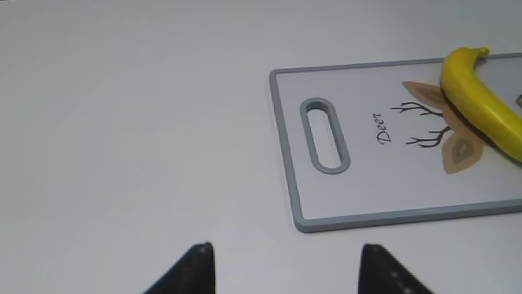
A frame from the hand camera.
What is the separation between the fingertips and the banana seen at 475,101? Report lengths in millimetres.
394 mm
